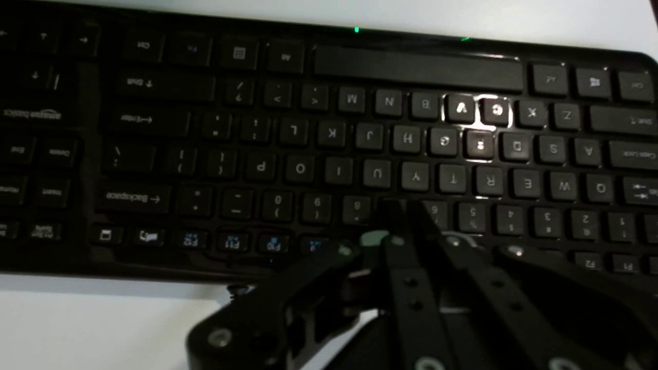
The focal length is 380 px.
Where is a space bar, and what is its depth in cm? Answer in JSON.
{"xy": [483, 73], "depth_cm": 19.9}
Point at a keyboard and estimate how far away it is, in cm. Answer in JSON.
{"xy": [213, 139], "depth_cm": 18.5}
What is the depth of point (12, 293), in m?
0.187
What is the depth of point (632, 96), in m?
0.202
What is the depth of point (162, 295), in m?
0.192
